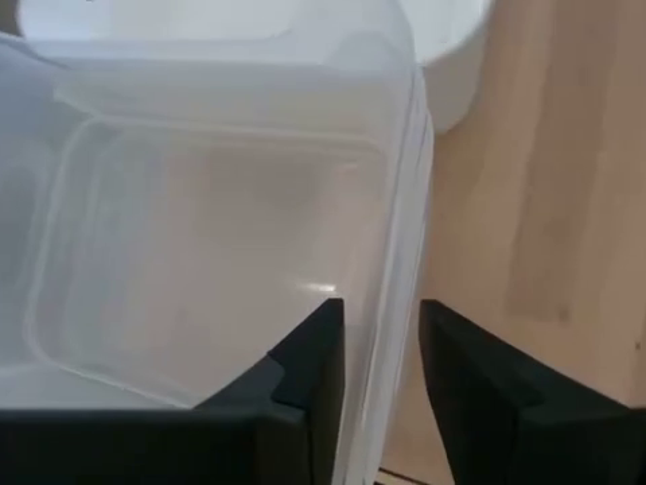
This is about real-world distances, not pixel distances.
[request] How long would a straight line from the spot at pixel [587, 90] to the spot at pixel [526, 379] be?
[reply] Roughly 337 mm
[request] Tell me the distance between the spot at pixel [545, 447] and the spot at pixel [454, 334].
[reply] Roughly 32 mm
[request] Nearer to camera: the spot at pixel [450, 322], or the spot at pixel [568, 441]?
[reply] The spot at pixel [568, 441]
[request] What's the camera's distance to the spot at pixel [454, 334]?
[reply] Roughly 81 mm
